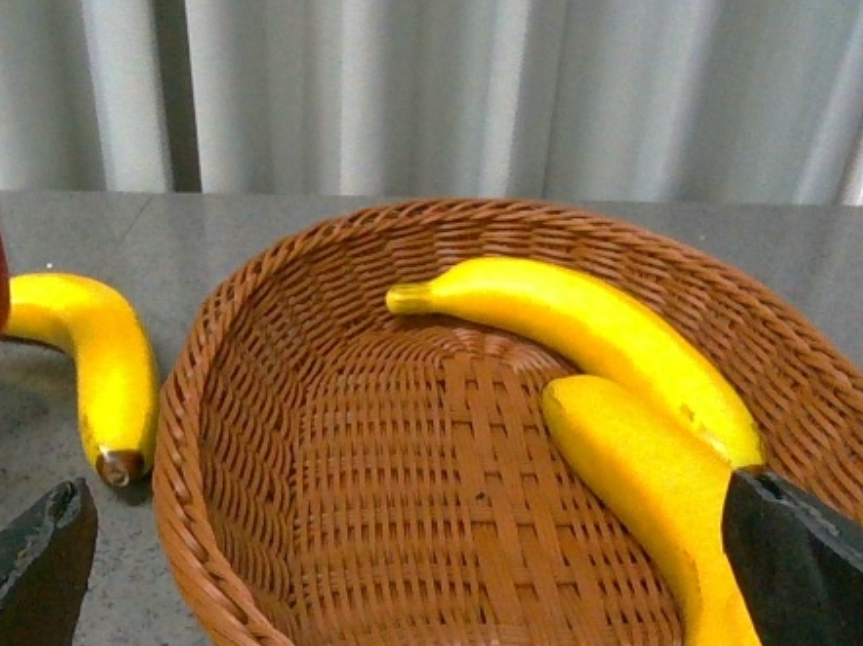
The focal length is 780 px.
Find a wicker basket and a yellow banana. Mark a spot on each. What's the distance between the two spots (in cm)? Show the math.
Wicker basket: pixel (389, 551), depth: about 28.4 cm
Yellow banana: pixel (580, 317), depth: about 37.1 cm
Gap in the image plane: about 13.1 cm
Depth gap = 37.1 - 28.4 = 8.7 cm
Total distance = sqrt(gap in the image plane^2 + depth gap^2) = sqrt(13.1^2 + 8.7^2) = 15.7 cm
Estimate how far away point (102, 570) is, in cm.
29.2
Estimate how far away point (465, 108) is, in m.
0.634
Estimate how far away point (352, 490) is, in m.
0.312
